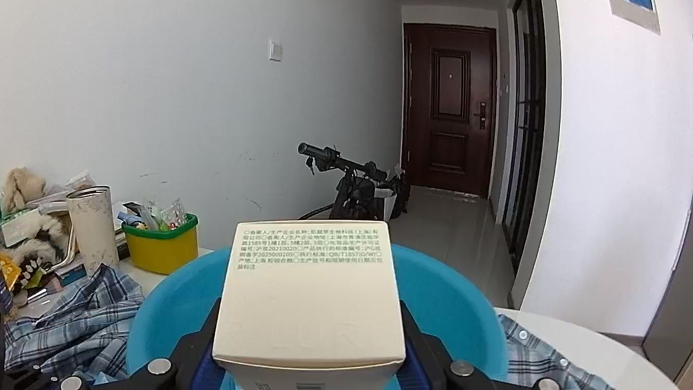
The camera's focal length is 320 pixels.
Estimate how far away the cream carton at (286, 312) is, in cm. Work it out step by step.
Actual span ≈ 5.7 cm
Endpoints: (218, 314), (400, 311)
Span in pixels = √((400 − 218)² + (314 − 311)²) = 182 px
Depth = focal length × actual span / span in pixels = 320 × 5.7 / 182 = 10.0 cm
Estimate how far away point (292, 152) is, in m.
1.549
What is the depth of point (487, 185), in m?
3.471
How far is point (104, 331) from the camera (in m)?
0.310
